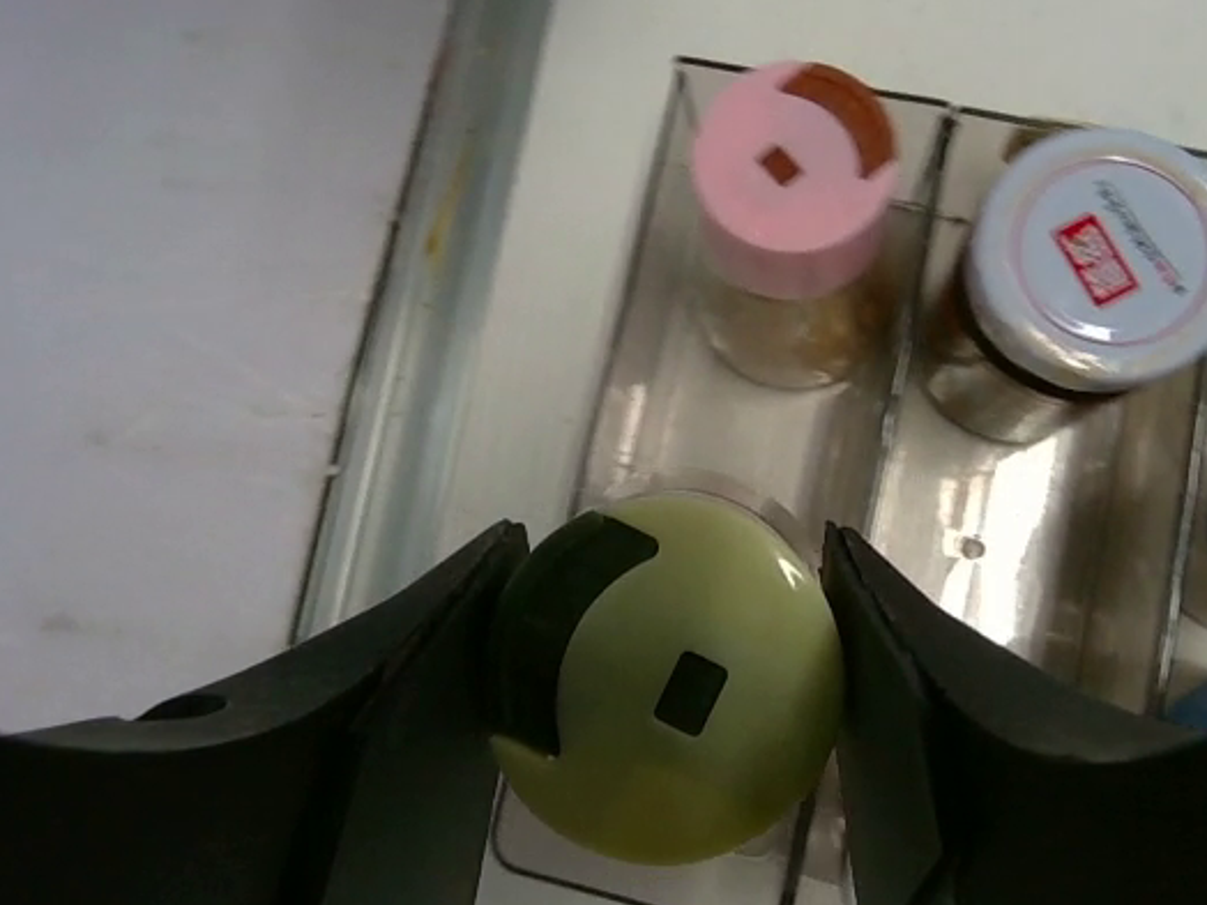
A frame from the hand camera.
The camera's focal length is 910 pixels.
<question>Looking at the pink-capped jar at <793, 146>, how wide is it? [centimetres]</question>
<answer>4.0 cm</answer>
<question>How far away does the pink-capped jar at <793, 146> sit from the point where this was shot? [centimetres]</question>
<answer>20.2 cm</answer>
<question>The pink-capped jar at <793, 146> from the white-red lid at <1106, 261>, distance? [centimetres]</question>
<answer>7.6 cm</answer>
